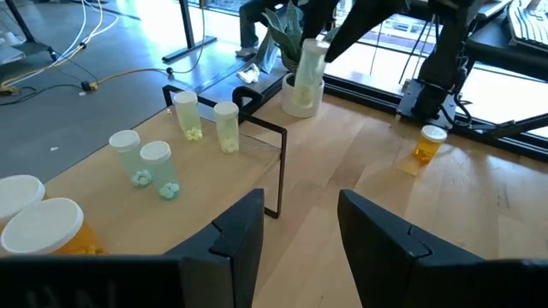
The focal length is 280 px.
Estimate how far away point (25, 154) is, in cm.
178.4
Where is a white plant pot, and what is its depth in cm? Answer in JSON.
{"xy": [300, 114], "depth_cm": 67.7}
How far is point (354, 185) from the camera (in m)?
0.523
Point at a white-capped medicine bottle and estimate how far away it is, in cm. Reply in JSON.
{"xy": [124, 141], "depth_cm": 27.1}
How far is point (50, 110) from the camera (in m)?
2.153
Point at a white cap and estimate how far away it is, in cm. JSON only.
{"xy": [44, 226], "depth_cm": 19.3}
